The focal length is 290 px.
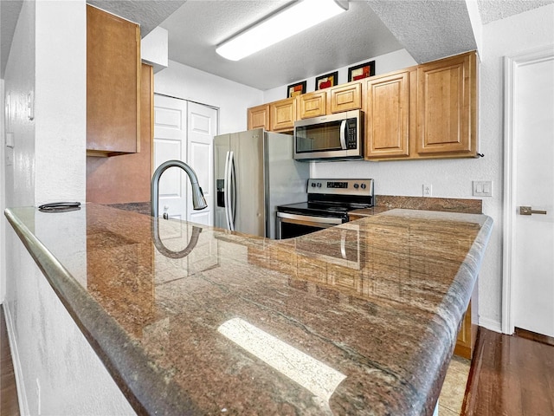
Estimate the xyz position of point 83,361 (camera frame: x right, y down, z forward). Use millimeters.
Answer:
(-370, 294, 560)

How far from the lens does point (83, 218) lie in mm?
1114

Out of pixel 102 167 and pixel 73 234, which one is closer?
pixel 73 234

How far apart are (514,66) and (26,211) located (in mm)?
3261

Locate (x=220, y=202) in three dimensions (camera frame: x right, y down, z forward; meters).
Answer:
(-0.68, -0.07, 3.50)

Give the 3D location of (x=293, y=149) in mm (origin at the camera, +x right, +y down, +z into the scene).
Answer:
(191, -661, 3312)

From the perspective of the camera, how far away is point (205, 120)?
3545mm

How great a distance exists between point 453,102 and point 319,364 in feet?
8.39

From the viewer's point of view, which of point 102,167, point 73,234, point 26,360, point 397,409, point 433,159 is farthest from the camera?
point 433,159

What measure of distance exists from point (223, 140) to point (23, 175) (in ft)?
6.48

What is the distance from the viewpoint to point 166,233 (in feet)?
2.81

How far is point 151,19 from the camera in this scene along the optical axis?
1837 millimetres

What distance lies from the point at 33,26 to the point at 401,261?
199cm

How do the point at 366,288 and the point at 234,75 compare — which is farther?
the point at 234,75

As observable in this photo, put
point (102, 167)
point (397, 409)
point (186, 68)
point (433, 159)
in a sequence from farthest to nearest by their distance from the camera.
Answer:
point (186, 68), point (433, 159), point (102, 167), point (397, 409)

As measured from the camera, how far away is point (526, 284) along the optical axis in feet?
7.41

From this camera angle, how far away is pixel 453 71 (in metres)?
2.24

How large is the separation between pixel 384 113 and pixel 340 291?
8.37ft

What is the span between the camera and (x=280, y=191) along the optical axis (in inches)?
126

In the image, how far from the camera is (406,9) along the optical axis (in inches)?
64.7

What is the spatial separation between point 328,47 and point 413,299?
9.61ft

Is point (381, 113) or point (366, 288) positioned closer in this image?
point (366, 288)

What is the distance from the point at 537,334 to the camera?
221 cm
